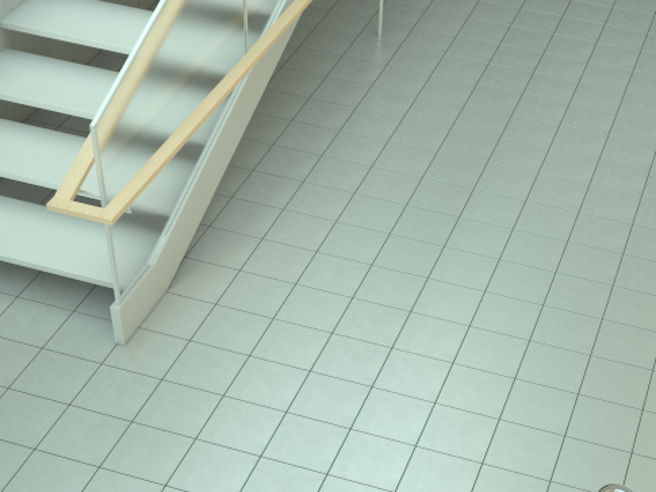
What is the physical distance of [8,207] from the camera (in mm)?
6526

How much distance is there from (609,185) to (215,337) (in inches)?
109

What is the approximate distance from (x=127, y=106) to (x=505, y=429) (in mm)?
2261

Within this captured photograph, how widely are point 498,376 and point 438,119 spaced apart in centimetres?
255

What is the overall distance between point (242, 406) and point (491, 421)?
1.19 m

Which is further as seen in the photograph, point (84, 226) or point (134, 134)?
point (84, 226)

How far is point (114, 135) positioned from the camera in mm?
5434

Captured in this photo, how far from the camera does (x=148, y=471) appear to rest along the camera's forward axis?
5.12 meters

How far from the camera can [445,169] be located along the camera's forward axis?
7.32 metres

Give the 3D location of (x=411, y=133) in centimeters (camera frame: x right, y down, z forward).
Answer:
(54, -69, 767)

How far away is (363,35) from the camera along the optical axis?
28.8ft

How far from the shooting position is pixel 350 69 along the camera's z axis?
835cm

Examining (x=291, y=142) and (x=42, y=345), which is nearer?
(x=42, y=345)

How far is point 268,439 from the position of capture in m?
5.30

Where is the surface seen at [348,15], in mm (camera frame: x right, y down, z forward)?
(161, -1623, 9042)

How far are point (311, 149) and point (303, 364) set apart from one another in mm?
2060

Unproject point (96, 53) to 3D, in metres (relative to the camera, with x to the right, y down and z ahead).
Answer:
(-1.55, -1.24, 8.39)

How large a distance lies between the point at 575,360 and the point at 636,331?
0.44 m

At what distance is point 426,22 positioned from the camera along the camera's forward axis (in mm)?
8997

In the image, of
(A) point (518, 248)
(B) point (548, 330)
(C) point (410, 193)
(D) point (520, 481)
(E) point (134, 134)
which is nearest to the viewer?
(D) point (520, 481)

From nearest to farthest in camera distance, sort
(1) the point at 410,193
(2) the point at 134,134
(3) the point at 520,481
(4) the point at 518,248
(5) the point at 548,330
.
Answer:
(3) the point at 520,481 → (2) the point at 134,134 → (5) the point at 548,330 → (4) the point at 518,248 → (1) the point at 410,193

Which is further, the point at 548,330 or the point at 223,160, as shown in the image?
the point at 223,160

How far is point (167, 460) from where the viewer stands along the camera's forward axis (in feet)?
17.0
